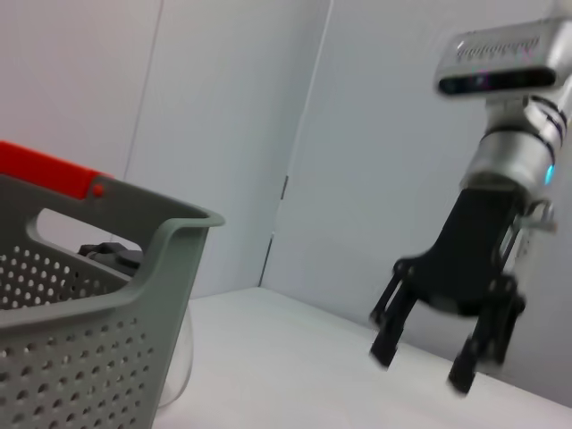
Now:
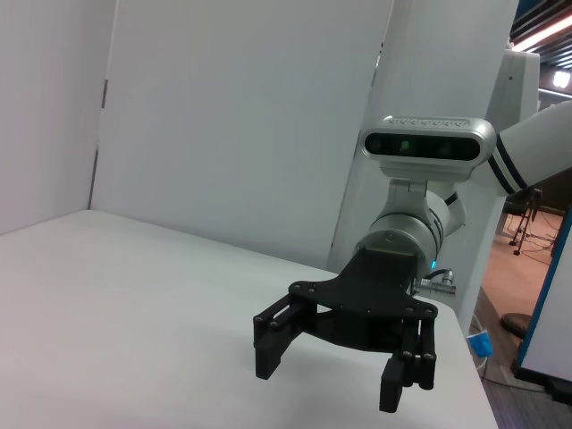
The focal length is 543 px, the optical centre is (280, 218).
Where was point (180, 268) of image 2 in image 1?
[335, 348]
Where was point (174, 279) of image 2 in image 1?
[329, 356]
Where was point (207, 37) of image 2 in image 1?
[377, 144]
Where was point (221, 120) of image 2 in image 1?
[383, 216]
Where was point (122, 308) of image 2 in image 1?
[283, 374]
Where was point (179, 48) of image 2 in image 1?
[351, 152]
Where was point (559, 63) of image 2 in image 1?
out of view
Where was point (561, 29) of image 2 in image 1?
out of view
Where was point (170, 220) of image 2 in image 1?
[328, 304]
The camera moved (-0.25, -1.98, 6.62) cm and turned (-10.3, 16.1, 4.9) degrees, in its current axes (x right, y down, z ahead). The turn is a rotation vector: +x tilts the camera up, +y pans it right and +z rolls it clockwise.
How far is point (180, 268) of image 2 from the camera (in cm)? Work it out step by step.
In image 1: (335, 348)
Lens distortion: small
Without the rotation = (335, 348) rotated by (10.3, -16.1, -4.9) degrees = (188, 250)
Shift in y = 250 - 268 = -18 px
Pixels from centre = 250 - 218 = 32 px
Depth = (focal length × move down - pixels from centre × move ahead) / shift = (543 × (-1.98) - 32 × 6.62) / (-18) = (-1075.14 - 211.84) / (-18) = -1286.98 / (-18) = 71.5 cm
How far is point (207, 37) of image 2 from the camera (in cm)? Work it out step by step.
In image 1: (377, 144)
Lens distortion: small
Without the rotation = (377, 144) rotated by (10.3, -16.1, -4.9) degrees = (213, 40)
Shift in x = 213 - 207 = 6 px, too small to triangulate
Depth by eye ≈ 81.0 cm
